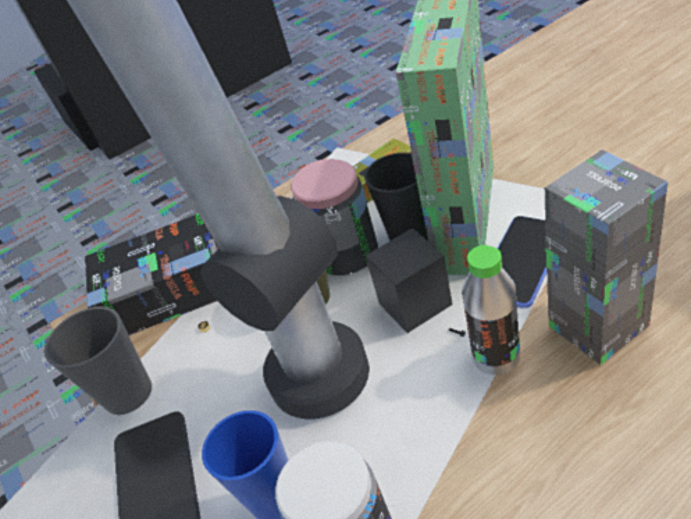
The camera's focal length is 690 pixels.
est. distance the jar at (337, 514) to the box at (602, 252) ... 30.6 cm
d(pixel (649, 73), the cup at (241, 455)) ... 82.1 cm
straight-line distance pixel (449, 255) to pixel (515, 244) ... 8.8 cm
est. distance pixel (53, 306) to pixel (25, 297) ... 13.2 cm
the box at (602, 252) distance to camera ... 57.4 cm
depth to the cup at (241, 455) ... 63.0 cm
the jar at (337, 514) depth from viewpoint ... 50.3 cm
